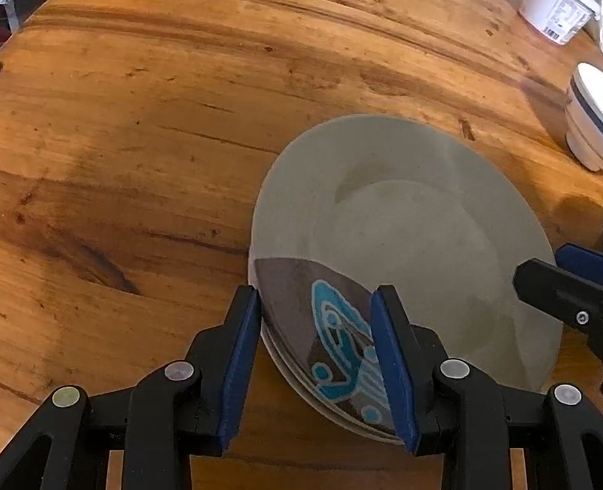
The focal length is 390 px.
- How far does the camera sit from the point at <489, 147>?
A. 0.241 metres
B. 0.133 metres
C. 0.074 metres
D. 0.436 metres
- A. 0.241 metres
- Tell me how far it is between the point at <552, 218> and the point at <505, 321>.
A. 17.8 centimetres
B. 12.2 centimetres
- B. 12.2 centimetres
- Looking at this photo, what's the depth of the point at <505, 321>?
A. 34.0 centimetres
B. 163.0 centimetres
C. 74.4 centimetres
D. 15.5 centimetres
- D. 15.5 centimetres
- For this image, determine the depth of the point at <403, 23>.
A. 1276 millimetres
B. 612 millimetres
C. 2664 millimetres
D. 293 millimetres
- D. 293 millimetres
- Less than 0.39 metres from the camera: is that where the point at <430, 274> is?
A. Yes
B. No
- A. Yes
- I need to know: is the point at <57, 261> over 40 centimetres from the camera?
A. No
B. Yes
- A. No
